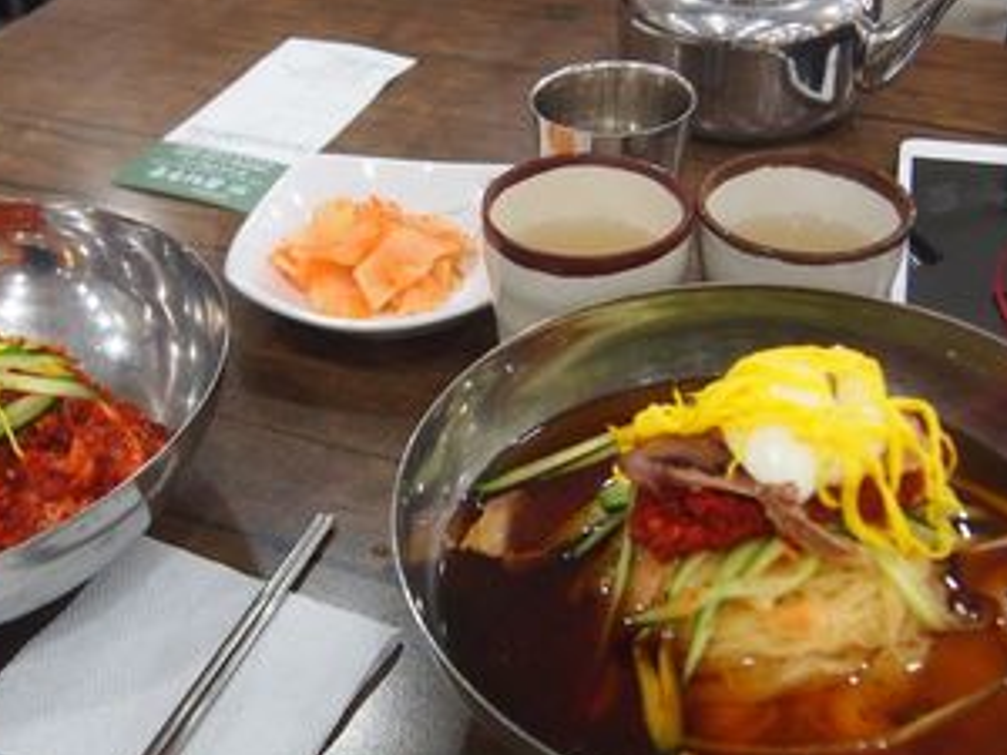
- How far into the scene is the noodles in broth at (783, 602), counting from the camera, in m? Digits only.
= 0.471
- How far does the stainless steel bowl at (911, 367) lie from the point of view of this shot, in m? Digits only.
= 0.542
- Is it the white plate at (360, 182) or the shredded egg garnish at (824, 437) that's farther from the camera?
= white plate
